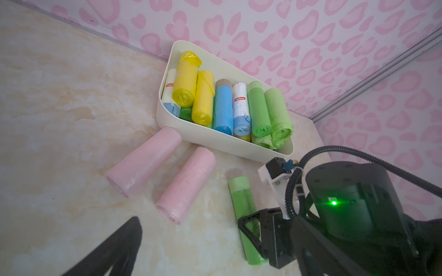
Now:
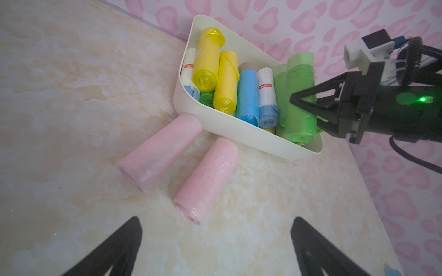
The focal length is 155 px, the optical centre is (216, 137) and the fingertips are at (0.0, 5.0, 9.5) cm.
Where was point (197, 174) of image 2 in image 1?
[177, 180]
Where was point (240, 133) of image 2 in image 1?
[216, 141]
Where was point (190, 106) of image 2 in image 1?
[170, 121]
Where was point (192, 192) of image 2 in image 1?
[172, 195]
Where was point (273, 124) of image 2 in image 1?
[247, 132]
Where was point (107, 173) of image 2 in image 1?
[96, 183]
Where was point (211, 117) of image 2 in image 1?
[190, 129]
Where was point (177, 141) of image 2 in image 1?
[158, 152]
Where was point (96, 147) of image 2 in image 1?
[86, 161]
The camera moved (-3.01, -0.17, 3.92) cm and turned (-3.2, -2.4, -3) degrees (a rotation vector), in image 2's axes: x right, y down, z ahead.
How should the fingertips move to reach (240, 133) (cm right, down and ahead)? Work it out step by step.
Match in image 1: (216, 141)
Lens distortion: small
Corrected for the turn = (216, 141) rotated by (3.2, 2.4, 3) degrees = (223, 133)
Disparity in x = 223 − 240 = -17 px
Pixels from centre = 223 − 216 = 7 px
Depth = (focal length × move right − pixels from centre × move ahead) ÷ disparity = (155 × (-3.01) − 7 × 3.92) ÷ (-17) = (-466.55 − 27.44) ÷ (-17) = -493.99 ÷ (-17) = 29.1 cm
Right of the camera = (x − centre x) × depth ÷ focal length = (240 − 216) × 29.1 ÷ 155 = 4.5 cm
Down from the camera = (y − centre y) × depth ÷ focal length = (133 − 137) × 29.1 ÷ 155 = -0.8 cm
From the fingertips = (right, down, depth) − fingertips = (4.5, -0.8, 29.1) − (0.0, 5.0, 9.5) = (4.5, -5.8, 19.6) cm
Between the fingers? no
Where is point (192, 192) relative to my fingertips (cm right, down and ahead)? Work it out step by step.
Match in image 1: (172, 195)
Lens distortion: small
Corrected for the turn = (172, 195) rotated by (3.2, 2.4, 3) degrees = (177, 183)
Disparity in x = 177 − 192 = -15 px
Pixels from centre = 177 − 216 = -39 px
Depth = (focal length × move right − pixels from centre × move ahead) ÷ disparity = (155 × (-3.01) − (-39) × 3.92) ÷ (-15) = (-466.55 − (-152.88)) ÷ (-15) = -313.67 ÷ (-15) = 20.9 cm
Right of the camera ≈ -3.2 cm
Down from the camera ≈ 7.0 cm
From the fingertips = (right, down, depth) − fingertips = (-3.2, 7.0, 20.9) − (0.0, 5.0, 9.5) = (-3.2, 2.0, 11.4) cm
Between the fingers? no
